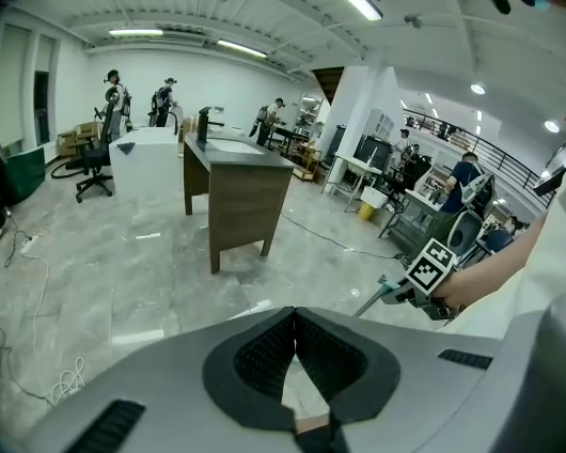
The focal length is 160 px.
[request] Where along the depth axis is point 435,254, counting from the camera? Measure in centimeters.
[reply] about 23.0 centimeters
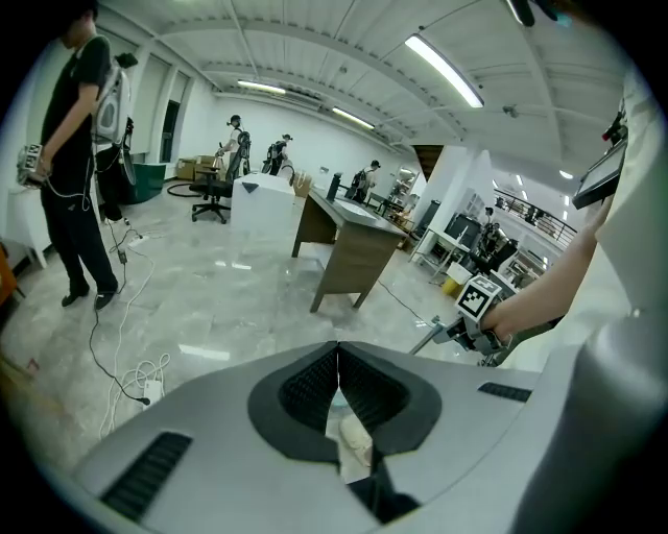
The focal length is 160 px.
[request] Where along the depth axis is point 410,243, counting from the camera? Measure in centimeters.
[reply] about 319.7 centimeters
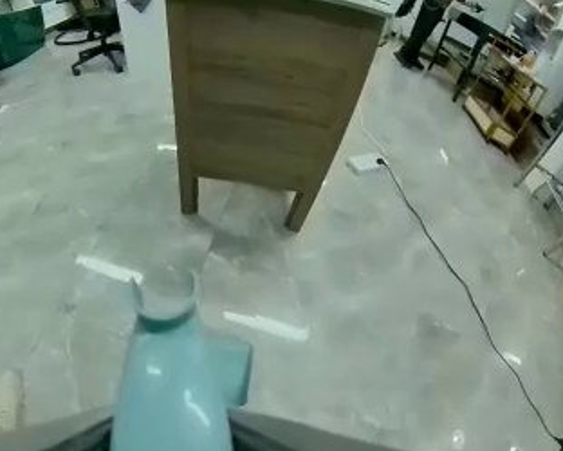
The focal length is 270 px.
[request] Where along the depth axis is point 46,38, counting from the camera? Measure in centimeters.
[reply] about 225.2 centimeters
